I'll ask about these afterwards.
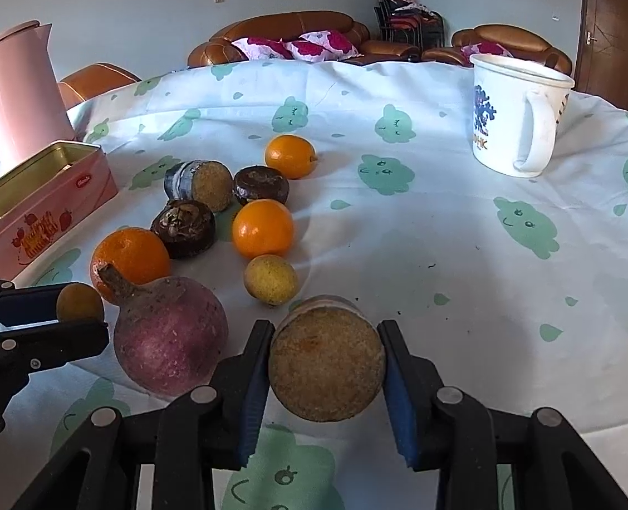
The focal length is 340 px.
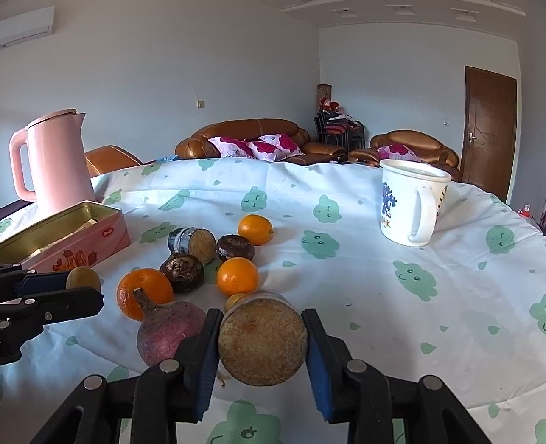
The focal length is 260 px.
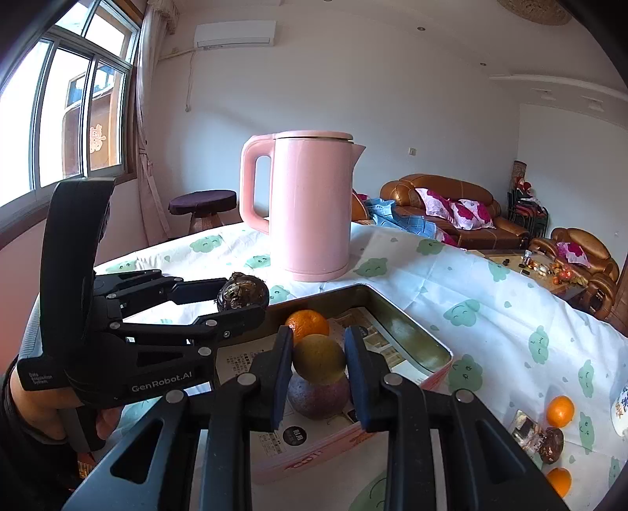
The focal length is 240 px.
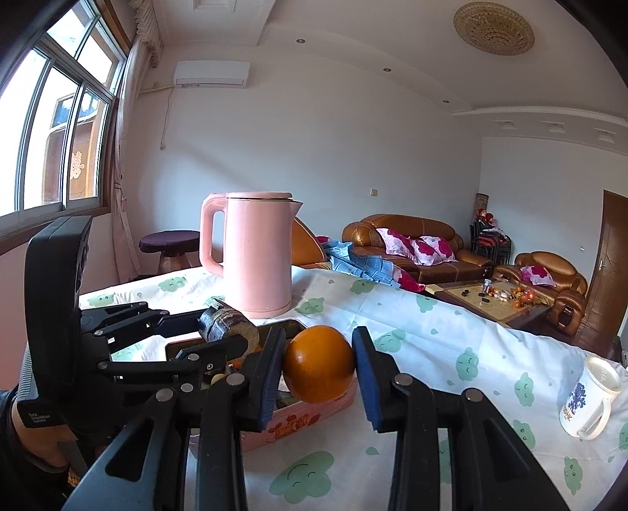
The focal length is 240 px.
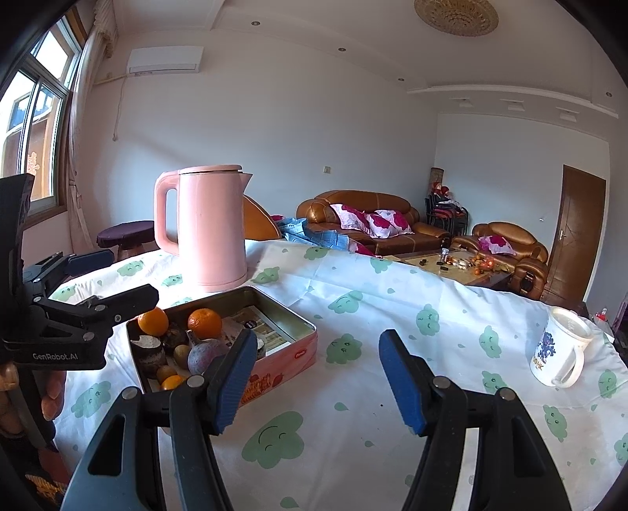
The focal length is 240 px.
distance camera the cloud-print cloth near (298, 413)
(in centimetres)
About 20.4 cm

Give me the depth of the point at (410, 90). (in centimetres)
About 303.8 cm

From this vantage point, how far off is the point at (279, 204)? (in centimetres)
About 271.3 cm

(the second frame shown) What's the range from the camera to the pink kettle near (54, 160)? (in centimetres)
About 36.2 cm

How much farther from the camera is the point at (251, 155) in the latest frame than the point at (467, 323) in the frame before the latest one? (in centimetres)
196.5 cm

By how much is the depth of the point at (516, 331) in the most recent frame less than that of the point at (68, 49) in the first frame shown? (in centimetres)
131.1 cm

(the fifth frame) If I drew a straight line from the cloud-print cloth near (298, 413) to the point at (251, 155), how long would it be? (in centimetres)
About 262.7 cm

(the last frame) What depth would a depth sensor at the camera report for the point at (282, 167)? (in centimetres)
About 257.1 cm

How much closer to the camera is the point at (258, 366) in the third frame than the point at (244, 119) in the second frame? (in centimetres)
322.7 cm

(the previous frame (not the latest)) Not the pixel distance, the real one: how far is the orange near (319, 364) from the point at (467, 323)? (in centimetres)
About 37.5 cm

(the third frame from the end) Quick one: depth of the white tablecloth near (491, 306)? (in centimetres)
About 29.8 cm

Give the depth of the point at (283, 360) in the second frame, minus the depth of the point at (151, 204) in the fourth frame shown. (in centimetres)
-187.6 cm

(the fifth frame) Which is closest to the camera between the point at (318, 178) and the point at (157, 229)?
The point at (157, 229)

